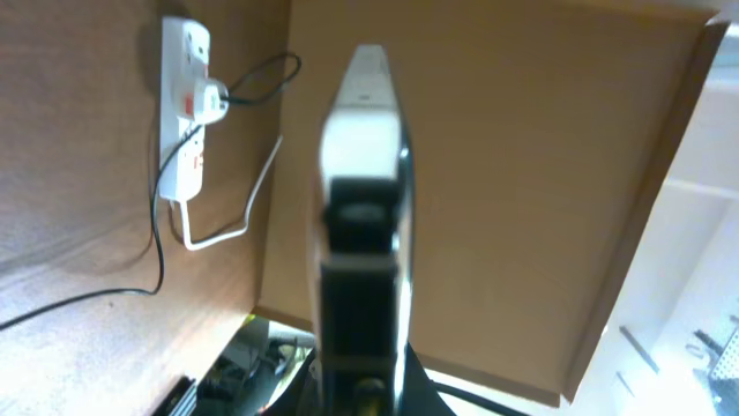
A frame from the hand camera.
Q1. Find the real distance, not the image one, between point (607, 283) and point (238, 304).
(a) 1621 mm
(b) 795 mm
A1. b

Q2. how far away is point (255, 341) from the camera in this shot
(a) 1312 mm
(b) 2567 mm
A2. b

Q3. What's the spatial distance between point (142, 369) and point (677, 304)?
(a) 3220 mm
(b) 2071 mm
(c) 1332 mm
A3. a

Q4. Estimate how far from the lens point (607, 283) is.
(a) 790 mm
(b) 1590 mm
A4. a

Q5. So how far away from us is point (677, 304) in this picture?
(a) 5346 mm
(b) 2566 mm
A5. b

